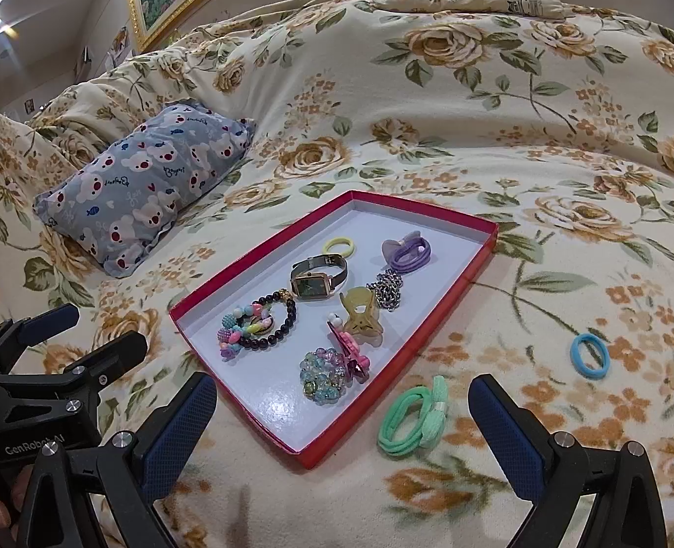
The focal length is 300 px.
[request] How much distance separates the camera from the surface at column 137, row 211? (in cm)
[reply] Roughly 53.7 cm from the viewpoint.
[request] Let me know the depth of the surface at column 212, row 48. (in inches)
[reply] About 29.9 in from the camera.
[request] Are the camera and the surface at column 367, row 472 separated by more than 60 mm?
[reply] Yes.
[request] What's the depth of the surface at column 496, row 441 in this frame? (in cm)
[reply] Its depth is about 8.0 cm.
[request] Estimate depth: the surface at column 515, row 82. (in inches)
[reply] It's about 17.0 in away.
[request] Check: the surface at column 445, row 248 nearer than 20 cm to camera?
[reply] No.
